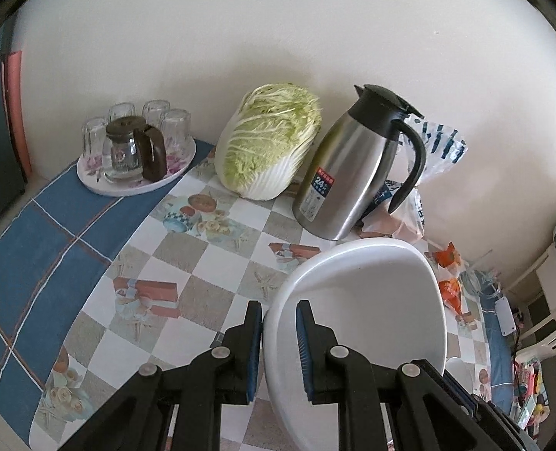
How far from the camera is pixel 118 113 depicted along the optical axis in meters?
0.40

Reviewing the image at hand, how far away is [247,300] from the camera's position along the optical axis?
306 mm

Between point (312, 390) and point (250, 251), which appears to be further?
point (250, 251)

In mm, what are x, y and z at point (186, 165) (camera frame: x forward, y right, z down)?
(443, -184, -125)

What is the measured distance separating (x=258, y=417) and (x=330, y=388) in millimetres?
222

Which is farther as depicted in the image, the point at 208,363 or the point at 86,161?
the point at 86,161

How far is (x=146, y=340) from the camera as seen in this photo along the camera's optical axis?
0.23m

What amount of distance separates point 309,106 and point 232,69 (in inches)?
8.86

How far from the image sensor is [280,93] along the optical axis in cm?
31.5

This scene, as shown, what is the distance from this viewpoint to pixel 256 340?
0.275 feet

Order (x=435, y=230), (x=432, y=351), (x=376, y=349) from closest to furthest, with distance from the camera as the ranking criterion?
(x=432, y=351) < (x=376, y=349) < (x=435, y=230)

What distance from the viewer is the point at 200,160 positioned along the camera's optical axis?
48.6cm

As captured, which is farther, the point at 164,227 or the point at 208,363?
the point at 164,227

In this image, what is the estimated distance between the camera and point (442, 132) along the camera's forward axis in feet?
1.02

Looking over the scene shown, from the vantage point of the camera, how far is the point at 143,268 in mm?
287

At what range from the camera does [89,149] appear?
1.188 ft

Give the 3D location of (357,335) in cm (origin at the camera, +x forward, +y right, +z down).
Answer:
(14.8, 5.7, 7.7)

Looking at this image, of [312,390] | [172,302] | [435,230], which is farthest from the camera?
[435,230]

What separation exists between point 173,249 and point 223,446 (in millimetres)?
274

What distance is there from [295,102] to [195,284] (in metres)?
0.30

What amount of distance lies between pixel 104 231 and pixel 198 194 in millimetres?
183

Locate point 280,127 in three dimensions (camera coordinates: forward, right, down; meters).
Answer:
(0.317, 0.003, -0.140)

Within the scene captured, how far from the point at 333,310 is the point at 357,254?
0.168 feet
